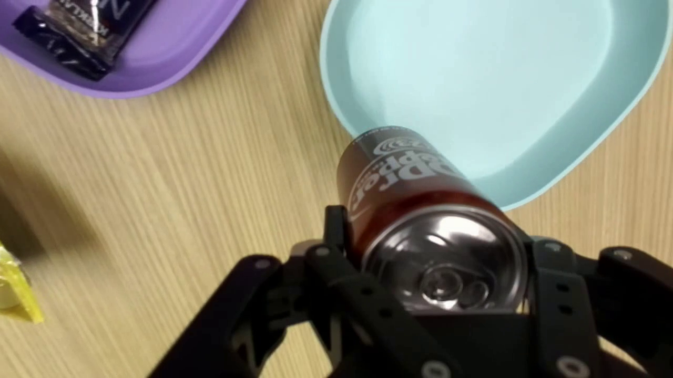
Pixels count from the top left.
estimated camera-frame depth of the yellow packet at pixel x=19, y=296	22.4 cm
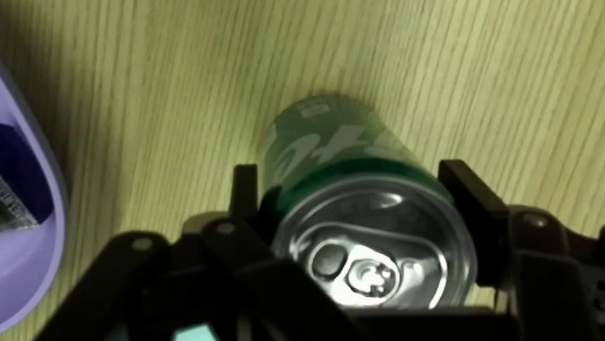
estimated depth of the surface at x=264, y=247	11.2 cm
